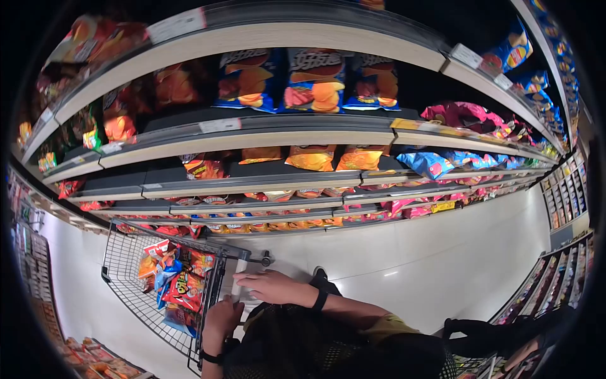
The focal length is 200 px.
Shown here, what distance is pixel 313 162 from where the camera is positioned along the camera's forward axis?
0.636 metres

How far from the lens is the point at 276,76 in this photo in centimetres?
39.4

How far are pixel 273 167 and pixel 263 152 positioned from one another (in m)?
0.069

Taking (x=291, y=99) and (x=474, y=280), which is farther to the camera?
(x=474, y=280)

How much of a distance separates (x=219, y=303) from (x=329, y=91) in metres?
0.547

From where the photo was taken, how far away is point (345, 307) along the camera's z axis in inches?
14.47

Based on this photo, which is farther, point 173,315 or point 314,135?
point 173,315

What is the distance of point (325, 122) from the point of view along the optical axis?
446mm

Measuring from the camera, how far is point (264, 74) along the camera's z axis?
1.226 ft

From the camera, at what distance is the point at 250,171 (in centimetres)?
66.8

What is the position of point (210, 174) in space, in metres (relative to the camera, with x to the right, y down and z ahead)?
(-0.314, -0.031, 0.591)

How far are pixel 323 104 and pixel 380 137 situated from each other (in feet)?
0.555

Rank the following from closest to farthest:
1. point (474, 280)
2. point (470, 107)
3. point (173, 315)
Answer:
point (470, 107)
point (173, 315)
point (474, 280)

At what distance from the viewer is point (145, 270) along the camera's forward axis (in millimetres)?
646

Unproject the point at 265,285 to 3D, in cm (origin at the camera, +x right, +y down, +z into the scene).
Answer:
(-9.1, 23.0, 39.6)

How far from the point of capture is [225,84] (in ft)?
1.251

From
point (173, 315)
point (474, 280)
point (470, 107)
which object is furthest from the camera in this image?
point (474, 280)

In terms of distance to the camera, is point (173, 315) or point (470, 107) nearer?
point (470, 107)

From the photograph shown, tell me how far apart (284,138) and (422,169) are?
1.793ft

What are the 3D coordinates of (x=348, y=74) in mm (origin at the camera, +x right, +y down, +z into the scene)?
(111, -277, 430)

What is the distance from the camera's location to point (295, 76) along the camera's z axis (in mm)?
355

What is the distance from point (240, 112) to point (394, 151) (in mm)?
627

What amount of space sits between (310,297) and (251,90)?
480mm
